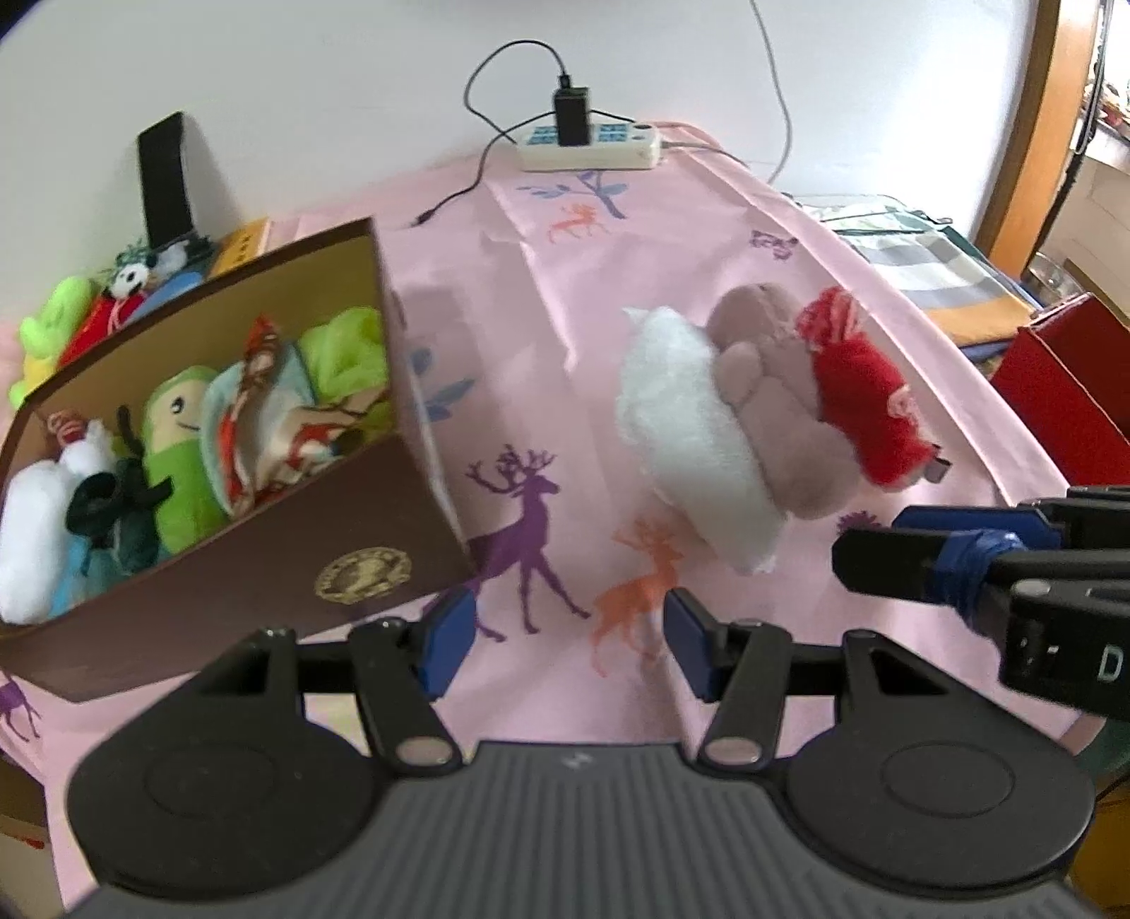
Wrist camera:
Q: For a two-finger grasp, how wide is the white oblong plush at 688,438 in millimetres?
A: 50
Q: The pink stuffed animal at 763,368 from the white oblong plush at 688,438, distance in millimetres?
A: 56
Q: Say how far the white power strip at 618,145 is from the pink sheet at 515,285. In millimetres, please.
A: 273
